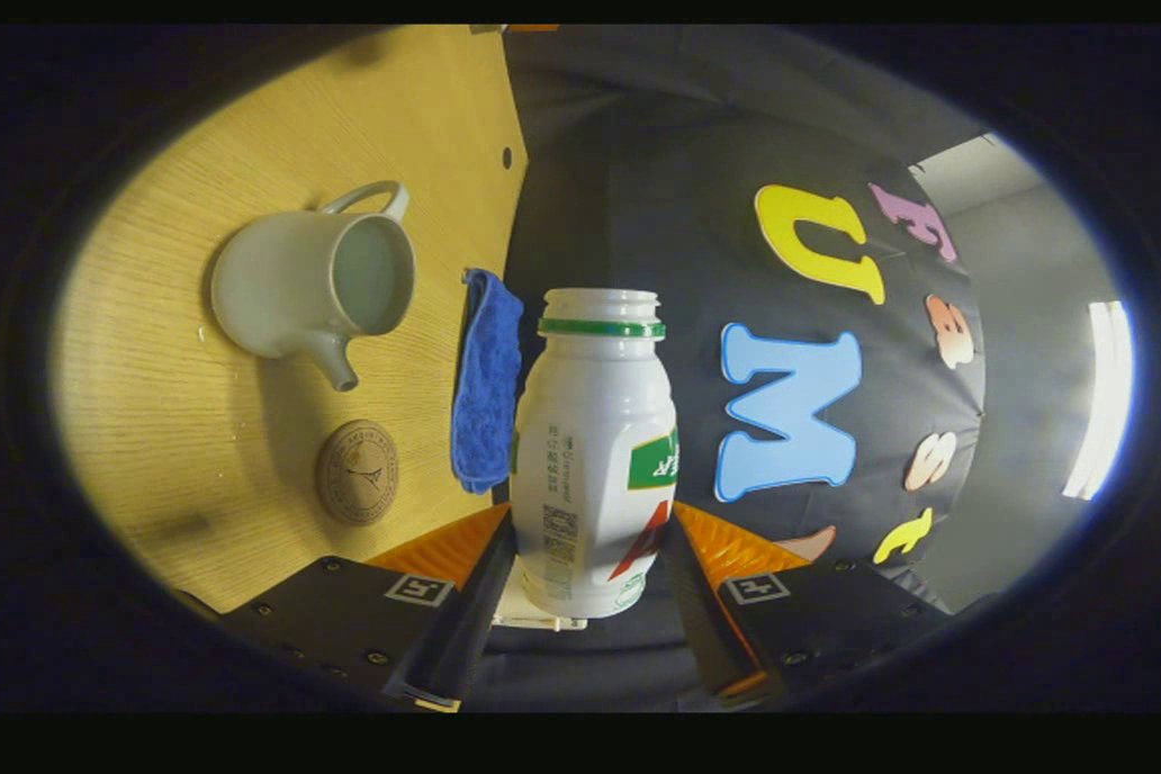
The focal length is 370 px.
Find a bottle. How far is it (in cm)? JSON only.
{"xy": [596, 426], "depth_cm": 10.0}
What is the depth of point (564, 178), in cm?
54.4
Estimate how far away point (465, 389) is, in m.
0.374
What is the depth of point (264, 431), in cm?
12.8
